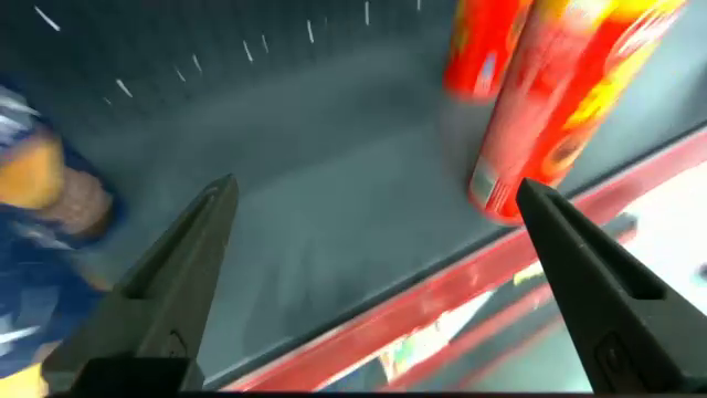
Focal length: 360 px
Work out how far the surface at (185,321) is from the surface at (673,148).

About 424 millimetres.

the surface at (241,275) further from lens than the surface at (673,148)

no

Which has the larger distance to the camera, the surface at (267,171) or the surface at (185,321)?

Probably the surface at (267,171).

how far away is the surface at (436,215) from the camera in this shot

The camera is 296 millimetres from the surface at (436,215).

